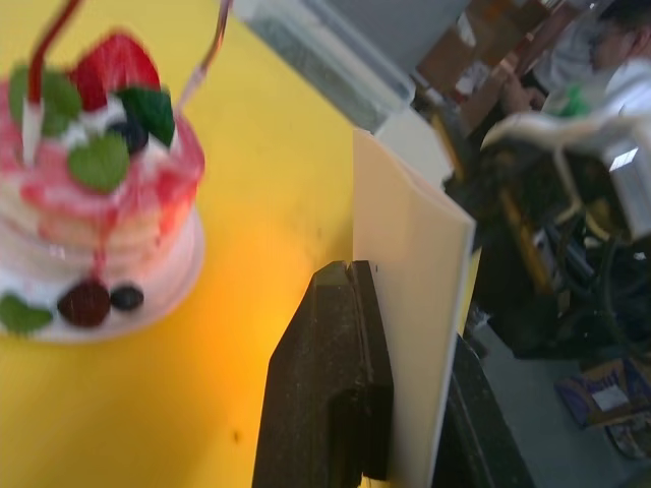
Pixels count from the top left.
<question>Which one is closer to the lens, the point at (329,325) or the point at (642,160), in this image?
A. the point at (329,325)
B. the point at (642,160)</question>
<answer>A</answer>
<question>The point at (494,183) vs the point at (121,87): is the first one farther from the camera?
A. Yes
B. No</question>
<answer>A</answer>
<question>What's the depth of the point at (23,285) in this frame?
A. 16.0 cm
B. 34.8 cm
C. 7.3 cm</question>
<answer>A</answer>
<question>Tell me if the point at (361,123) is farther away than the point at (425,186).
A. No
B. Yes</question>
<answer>B</answer>
